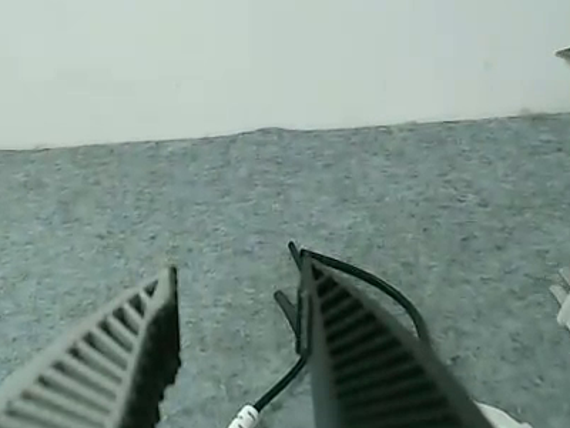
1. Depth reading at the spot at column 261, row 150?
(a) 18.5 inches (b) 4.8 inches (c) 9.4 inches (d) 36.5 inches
(a)
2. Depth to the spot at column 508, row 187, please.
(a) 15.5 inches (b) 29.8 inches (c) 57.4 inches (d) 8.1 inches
(a)
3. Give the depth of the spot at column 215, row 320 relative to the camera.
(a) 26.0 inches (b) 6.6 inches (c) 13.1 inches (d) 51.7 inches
(c)
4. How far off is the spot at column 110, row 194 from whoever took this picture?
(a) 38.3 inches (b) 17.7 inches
(b)
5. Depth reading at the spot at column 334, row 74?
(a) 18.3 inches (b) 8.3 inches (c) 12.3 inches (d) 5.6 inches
(a)
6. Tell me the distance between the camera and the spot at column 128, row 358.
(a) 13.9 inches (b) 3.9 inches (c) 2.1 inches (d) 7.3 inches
(b)
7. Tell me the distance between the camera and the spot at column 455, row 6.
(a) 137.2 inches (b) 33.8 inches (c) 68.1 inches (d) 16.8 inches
(d)
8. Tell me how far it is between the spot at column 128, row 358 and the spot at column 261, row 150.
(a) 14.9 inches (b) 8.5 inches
(a)
